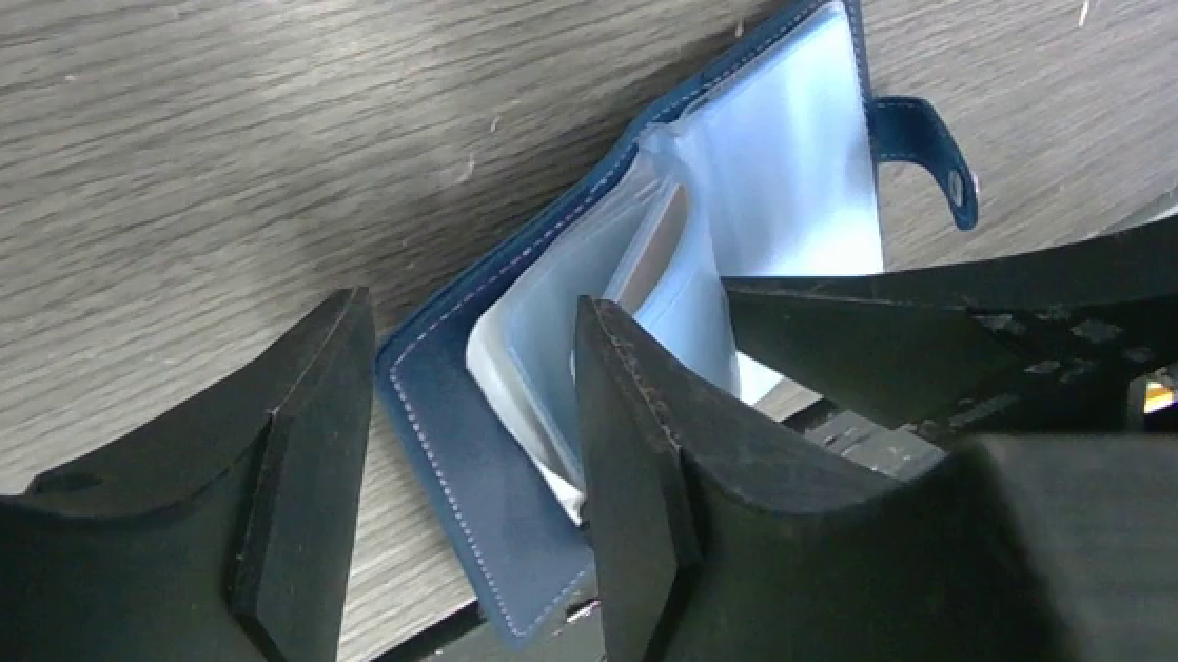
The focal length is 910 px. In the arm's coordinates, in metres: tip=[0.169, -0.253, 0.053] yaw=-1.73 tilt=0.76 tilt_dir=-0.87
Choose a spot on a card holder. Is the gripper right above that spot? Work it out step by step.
Card holder: at (768, 135)
Where the gripper would land: (362, 238)
Offset right in the picture ~ 0.101 m
Offset up in the picture ~ 0.011 m
Picture right, in the arm's axes = (cos(yaw), sin(yaw)) = (cos(-1.73), sin(-1.73)) = (-0.159, -0.987)
Picture up, in the arm's axes = (-sin(yaw), cos(yaw)) = (0.987, -0.159)
Move = offset right * picture right + offset up * picture up = 0.101 * (-0.159, -0.987) + 0.011 * (0.987, -0.159) = (-0.005, -0.101) m
Goal = tip + move = (0.169, -0.253) + (-0.005, -0.101) = (0.164, -0.354) m
Length of the move = sqrt((-0.005)**2 + (-0.101)**2) = 0.101 m
Lined up (within 0.02 m)? 0.101 >= 0.02, so no
